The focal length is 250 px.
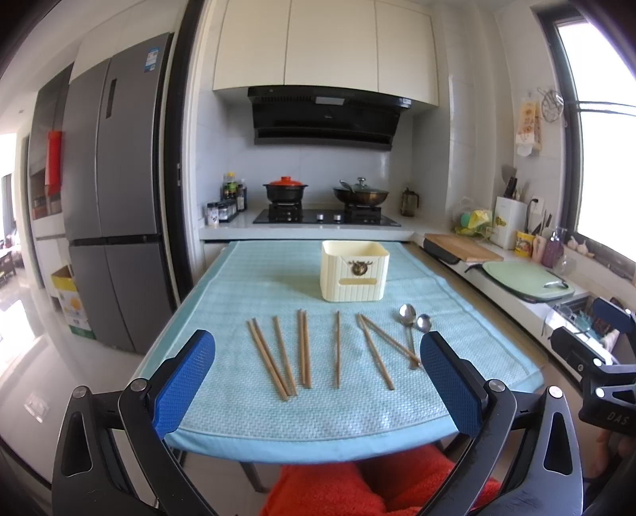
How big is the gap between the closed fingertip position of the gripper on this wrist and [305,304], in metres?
0.480

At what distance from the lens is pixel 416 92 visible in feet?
3.445

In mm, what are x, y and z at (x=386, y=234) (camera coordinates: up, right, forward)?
(134, 334, 1121)

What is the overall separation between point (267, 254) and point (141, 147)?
799mm

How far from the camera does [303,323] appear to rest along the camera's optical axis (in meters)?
0.522

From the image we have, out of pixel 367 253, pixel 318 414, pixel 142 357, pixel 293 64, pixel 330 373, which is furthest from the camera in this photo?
pixel 142 357

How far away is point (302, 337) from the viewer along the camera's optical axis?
471 millimetres

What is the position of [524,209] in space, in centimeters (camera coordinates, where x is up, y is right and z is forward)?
(26.4, 102.7, 86.4)

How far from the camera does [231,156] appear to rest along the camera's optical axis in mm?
1450

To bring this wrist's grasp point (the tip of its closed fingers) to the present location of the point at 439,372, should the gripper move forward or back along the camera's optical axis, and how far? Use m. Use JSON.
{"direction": "back", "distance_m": 0.044}

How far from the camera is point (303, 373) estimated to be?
37.7 centimetres

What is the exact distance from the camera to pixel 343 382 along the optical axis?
364 mm

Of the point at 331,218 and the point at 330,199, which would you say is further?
the point at 330,199

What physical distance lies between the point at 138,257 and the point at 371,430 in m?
1.235

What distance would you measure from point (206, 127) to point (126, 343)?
4.597ft

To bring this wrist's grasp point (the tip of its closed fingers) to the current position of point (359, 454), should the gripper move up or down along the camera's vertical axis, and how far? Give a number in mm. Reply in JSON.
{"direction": "down", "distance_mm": 223}

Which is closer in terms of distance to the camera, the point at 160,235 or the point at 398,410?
the point at 398,410

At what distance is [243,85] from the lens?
0.987m

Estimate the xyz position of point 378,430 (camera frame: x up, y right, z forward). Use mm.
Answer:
(-236, 88, 280)

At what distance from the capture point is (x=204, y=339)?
99 mm

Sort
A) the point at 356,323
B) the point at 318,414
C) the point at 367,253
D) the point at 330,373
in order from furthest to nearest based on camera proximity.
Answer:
the point at 367,253 → the point at 356,323 → the point at 330,373 → the point at 318,414

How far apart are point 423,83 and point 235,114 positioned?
1202 mm

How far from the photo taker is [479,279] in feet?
2.109

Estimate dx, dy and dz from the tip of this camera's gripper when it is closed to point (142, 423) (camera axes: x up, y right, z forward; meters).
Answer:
(-0.012, -0.050, -0.084)

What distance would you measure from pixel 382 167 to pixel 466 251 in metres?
0.985

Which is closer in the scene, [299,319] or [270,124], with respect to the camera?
[299,319]

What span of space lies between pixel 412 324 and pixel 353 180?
4.154 feet
